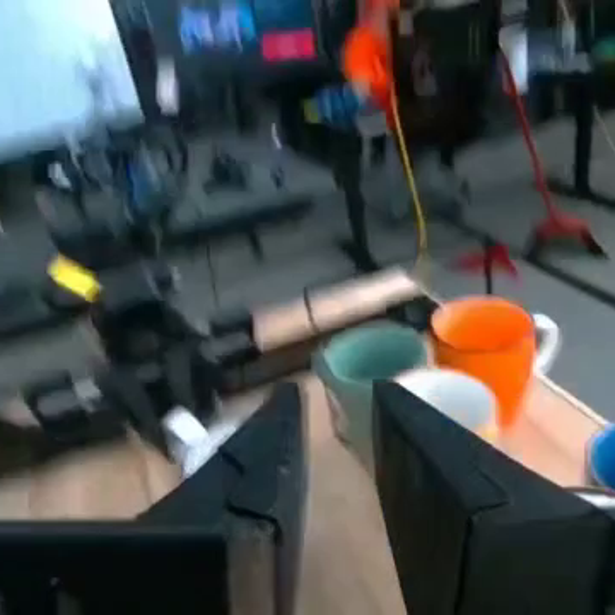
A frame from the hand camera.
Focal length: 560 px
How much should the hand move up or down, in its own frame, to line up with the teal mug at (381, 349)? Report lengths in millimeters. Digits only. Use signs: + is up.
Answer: -164
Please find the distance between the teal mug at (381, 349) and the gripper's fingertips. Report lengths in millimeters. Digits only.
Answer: 419
